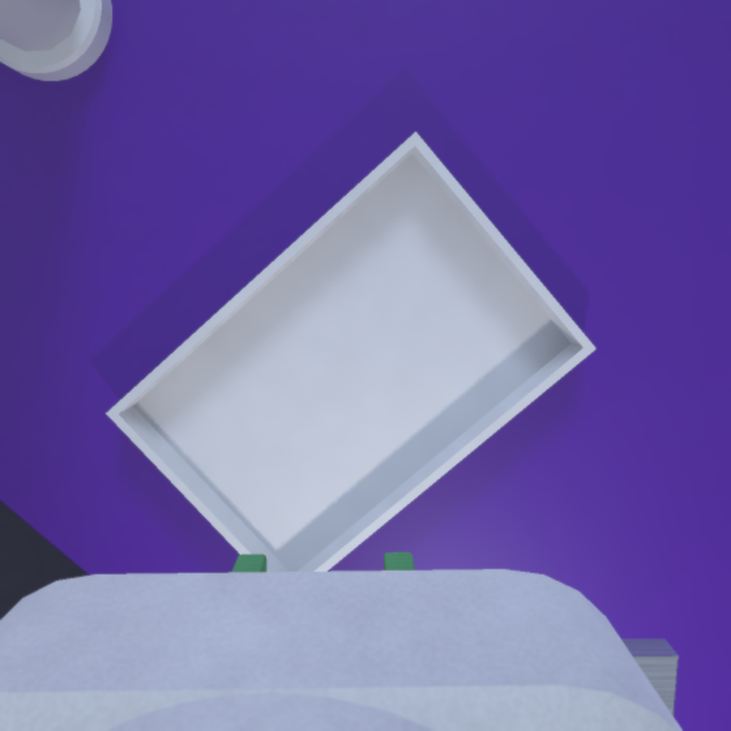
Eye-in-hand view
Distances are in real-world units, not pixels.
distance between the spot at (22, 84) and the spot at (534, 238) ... 37.2 cm
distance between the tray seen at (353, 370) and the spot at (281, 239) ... 10.7 cm
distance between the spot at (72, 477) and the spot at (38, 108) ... 26.6 cm
